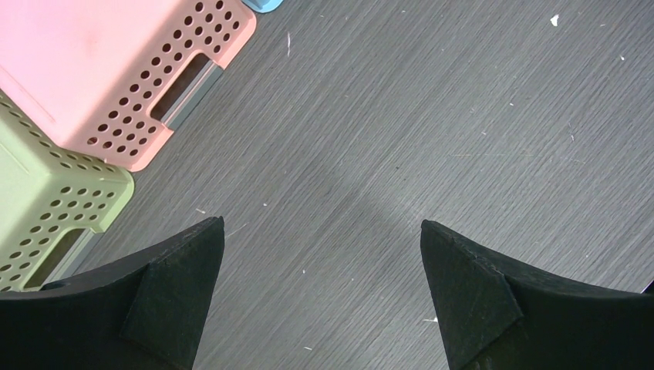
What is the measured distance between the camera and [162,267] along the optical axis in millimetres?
93

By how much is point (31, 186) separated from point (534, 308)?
345 millimetres

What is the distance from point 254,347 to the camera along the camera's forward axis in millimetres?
311

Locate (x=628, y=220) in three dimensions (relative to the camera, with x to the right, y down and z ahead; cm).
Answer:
(24.7, 2.7, 26.9)

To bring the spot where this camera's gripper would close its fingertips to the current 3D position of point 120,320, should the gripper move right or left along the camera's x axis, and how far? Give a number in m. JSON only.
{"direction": "left", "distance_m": 0.044}

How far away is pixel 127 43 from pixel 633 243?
438 mm

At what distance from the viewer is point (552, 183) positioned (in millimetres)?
280

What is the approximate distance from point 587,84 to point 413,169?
0.163 meters

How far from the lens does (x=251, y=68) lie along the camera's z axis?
333 mm

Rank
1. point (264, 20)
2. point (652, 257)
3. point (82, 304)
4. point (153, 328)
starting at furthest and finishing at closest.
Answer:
point (264, 20), point (652, 257), point (153, 328), point (82, 304)

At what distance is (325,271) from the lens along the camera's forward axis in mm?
306

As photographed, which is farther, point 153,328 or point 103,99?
point 103,99

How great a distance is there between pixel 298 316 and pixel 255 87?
0.734 feet

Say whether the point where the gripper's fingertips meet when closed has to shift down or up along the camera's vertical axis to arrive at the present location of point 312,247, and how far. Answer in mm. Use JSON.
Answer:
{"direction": "down", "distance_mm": 38}

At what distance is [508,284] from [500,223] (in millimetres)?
232

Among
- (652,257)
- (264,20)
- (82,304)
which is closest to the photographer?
(82,304)

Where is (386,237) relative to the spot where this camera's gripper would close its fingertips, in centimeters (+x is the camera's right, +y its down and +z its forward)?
(5.6, 2.7, 15.0)

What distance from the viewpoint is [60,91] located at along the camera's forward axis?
0.883 ft

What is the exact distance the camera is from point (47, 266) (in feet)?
1.053

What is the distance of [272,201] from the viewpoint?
0.318 metres

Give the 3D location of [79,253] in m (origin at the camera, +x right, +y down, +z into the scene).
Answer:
(-0.254, 0.068, 0.338)

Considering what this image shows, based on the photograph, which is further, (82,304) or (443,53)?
(443,53)

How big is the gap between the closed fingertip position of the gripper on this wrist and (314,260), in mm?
166

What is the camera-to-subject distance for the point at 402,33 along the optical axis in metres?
0.311

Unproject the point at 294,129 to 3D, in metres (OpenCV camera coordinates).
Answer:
(-0.031, -0.055, 0.320)

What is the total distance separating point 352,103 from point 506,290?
0.843 ft
